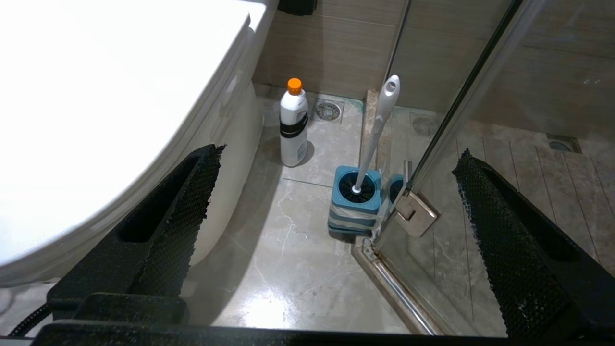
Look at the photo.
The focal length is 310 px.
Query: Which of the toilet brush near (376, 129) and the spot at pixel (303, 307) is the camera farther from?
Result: the spot at pixel (303, 307)
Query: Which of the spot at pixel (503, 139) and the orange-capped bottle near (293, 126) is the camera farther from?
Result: the orange-capped bottle near (293, 126)
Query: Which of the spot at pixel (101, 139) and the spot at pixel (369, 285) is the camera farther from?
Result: the spot at pixel (369, 285)
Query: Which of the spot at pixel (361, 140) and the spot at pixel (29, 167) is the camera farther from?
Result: the spot at pixel (361, 140)
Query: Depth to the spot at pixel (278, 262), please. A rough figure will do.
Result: 71 cm
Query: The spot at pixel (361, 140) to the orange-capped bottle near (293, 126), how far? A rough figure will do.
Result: 29 cm
